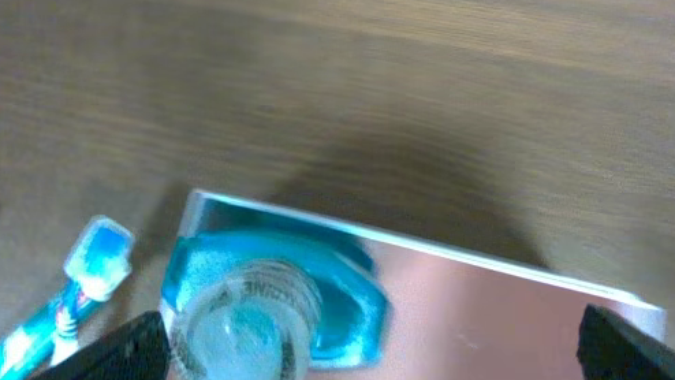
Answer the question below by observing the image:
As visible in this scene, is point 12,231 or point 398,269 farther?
point 12,231

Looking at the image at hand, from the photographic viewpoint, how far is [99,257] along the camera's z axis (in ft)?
0.85

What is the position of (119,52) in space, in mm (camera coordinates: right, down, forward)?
(-145, -92, 299)

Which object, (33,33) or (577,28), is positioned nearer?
(577,28)

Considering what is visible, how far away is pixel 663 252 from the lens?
0.847 ft

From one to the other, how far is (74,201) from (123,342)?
0.25 metres

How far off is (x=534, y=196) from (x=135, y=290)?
0.26 m

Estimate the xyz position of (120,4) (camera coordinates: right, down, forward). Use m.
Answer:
(-0.147, -0.126, 0.302)

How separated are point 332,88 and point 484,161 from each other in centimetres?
10.7

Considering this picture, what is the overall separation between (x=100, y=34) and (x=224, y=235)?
0.747 ft

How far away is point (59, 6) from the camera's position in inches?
12.03

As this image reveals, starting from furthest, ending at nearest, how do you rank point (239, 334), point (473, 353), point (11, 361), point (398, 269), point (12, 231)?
1. point (12, 231)
2. point (11, 361)
3. point (473, 353)
4. point (398, 269)
5. point (239, 334)

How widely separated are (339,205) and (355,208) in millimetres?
10

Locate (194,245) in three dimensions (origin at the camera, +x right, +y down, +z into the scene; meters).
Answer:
(-0.047, 0.018, 0.151)

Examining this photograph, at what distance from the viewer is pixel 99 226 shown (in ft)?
0.84

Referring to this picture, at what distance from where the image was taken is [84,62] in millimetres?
301

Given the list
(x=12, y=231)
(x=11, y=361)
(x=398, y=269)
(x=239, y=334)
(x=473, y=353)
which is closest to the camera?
(x=239, y=334)

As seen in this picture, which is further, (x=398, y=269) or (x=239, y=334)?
(x=398, y=269)

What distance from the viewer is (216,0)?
11.66 inches

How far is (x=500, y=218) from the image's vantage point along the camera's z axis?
0.27 metres

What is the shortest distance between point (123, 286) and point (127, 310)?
0.051ft

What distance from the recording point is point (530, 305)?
210mm

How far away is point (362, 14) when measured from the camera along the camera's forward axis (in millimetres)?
286
